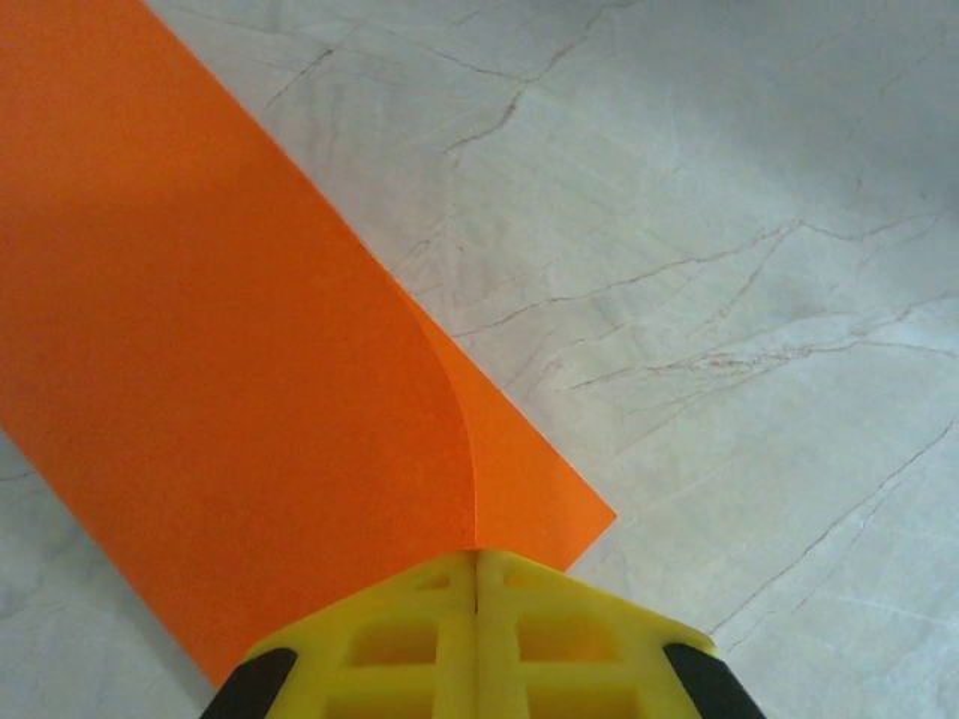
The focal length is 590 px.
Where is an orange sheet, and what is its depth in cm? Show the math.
Location: (255, 420)
Endpoints: (59, 491), (346, 228)
Size in pixels = √((346 - 59)² + (491 - 228)²) = 389 px
Actual size ≈ 9.3 cm
Distance = focal length · actual size / size in pixels = 590 · 9.3 / 389 = 14.1 cm
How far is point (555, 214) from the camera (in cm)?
16.2
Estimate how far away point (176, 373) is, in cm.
14.0
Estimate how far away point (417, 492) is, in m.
0.139
